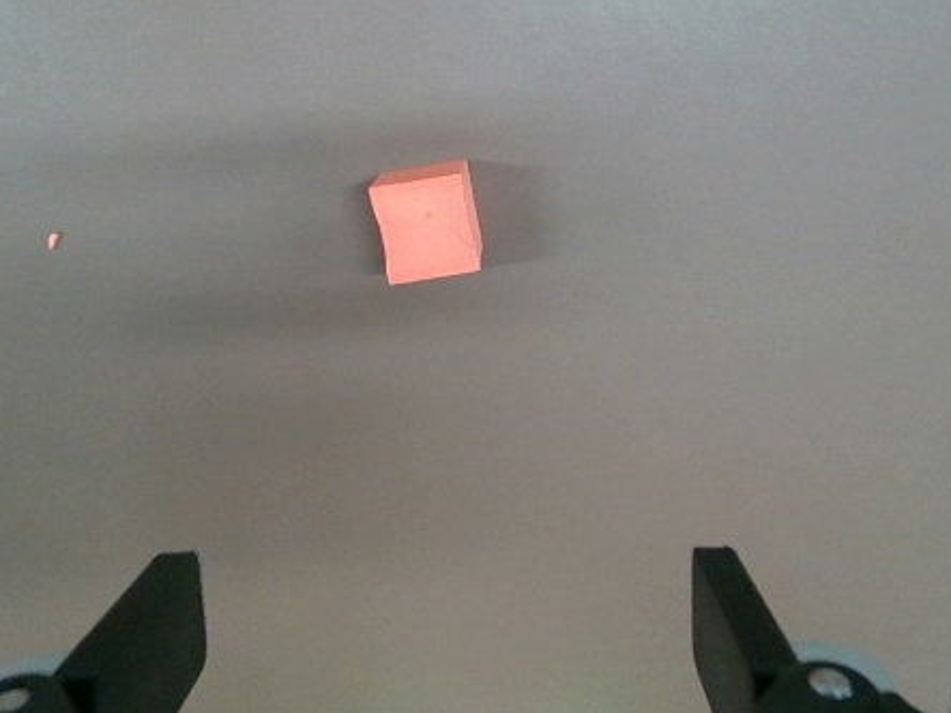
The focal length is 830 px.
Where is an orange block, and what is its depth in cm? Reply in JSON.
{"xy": [423, 202], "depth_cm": 50.8}
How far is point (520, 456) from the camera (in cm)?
61.6
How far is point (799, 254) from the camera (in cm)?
57.0
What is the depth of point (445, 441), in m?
0.615
